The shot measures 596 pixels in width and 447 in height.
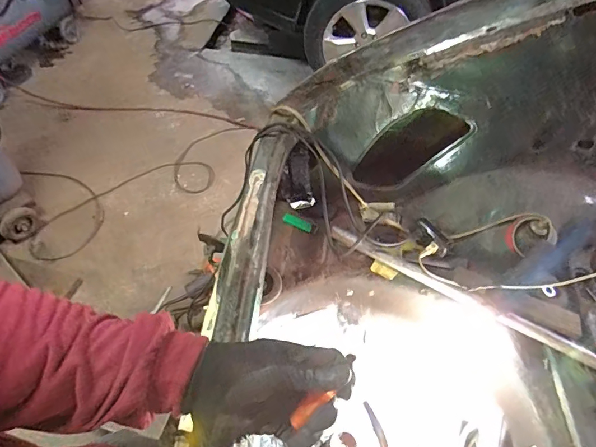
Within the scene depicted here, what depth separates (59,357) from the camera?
1.087 feet

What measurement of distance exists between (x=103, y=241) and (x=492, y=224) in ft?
5.278

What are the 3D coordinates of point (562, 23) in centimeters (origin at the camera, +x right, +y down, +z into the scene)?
(39.2, -29.7, 60.6)

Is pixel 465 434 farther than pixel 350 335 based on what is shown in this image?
No

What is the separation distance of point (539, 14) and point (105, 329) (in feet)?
2.253

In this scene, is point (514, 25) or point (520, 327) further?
point (520, 327)

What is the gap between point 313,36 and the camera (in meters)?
2.426

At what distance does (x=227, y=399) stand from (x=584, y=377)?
74.3 centimetres

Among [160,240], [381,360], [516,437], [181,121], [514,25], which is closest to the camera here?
[514,25]

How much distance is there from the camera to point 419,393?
34.22 inches

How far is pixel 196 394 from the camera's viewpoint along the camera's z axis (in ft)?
1.161

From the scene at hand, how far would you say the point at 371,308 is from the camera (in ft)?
2.999

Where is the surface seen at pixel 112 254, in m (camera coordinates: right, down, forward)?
(-0.809, 0.133, 1.783)

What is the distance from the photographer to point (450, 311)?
33.17 inches

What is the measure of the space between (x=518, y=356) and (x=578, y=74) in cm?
51.6

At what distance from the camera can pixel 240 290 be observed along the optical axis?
564 millimetres

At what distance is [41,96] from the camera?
2.447 metres

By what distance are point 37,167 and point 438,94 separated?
2155mm

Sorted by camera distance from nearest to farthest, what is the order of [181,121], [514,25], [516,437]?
[514,25] < [516,437] < [181,121]

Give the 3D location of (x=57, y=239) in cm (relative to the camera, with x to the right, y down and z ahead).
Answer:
(-108.1, 7.2, 183.9)

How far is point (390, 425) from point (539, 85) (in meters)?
0.712

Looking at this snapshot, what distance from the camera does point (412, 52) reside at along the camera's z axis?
0.665 m

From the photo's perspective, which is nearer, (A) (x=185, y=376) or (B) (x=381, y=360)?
(A) (x=185, y=376)
